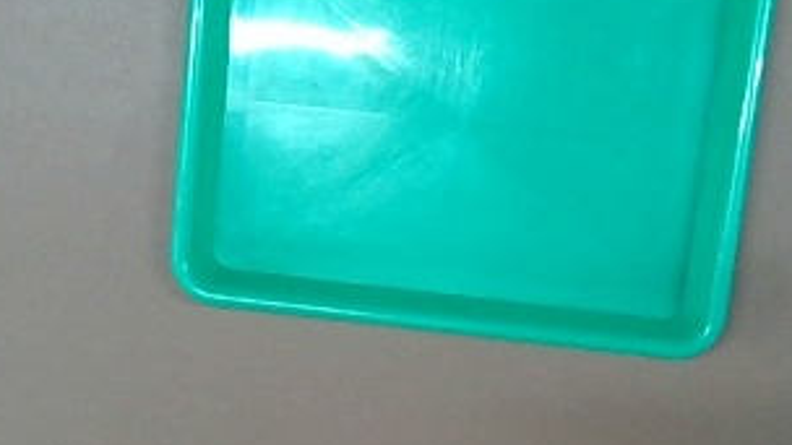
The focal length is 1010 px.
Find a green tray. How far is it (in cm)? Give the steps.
Location: (470, 115)
Endpoints: (187, 89), (750, 147)
Apparent size = sqrt((750 - 187)**2 + (147 - 89)**2) = 566 px
Real size ~ 33.5 cm
Distance from the camera = focal length * real size / apparent size = 1010 * 33.5 / 566 = 59.8 cm
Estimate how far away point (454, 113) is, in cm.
61.7
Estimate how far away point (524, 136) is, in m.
0.617
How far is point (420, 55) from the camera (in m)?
0.613
